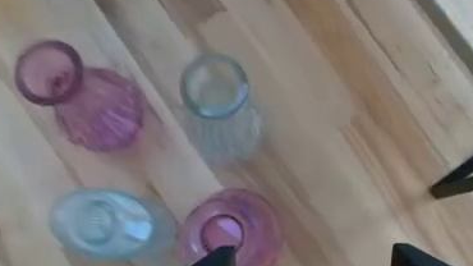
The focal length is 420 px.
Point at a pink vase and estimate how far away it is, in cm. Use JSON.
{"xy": [96, 99], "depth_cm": 26.7}
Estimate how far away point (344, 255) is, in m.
0.333
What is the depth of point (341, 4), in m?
0.354
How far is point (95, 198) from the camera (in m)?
0.260
